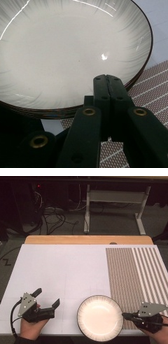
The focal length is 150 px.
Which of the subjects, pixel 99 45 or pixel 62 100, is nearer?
pixel 62 100

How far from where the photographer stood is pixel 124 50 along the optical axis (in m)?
0.184

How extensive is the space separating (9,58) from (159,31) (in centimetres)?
20.8

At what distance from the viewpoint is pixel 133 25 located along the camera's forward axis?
0.182 meters

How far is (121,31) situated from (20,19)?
0.135m

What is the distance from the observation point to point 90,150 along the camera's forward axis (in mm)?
50

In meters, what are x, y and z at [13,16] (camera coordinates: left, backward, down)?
(0.092, -0.205, -0.089)

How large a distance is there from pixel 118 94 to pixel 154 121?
25mm

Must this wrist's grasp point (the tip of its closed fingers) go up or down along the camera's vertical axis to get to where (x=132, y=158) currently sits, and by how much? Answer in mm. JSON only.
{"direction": "down", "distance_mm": 26}

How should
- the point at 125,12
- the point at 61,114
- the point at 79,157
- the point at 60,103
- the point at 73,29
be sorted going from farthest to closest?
the point at 73,29 > the point at 125,12 > the point at 60,103 > the point at 61,114 > the point at 79,157

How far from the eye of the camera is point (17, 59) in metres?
0.190

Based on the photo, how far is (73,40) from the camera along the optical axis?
0.666ft

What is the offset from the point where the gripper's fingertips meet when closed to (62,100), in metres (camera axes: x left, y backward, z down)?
(0.038, -0.051, 0.011)

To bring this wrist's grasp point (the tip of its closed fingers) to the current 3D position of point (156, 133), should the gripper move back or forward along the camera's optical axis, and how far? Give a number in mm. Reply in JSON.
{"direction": "back", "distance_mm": 57}

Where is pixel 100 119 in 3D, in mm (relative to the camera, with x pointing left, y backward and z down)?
(-7, -66, 15)

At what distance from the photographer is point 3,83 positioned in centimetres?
16.8

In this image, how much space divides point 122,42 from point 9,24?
14.9cm

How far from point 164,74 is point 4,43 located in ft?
0.659

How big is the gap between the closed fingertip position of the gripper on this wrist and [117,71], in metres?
0.071

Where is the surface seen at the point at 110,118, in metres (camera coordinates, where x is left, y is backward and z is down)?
(-0.014, -0.081, 0.019)

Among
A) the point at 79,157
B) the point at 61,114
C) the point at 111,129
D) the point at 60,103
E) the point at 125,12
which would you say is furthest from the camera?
the point at 125,12

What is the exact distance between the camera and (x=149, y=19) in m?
0.232

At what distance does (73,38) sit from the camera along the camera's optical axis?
8.06 inches

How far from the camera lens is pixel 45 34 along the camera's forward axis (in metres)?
0.208

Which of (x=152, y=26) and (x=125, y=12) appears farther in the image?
(x=152, y=26)

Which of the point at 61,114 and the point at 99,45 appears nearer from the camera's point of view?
the point at 61,114
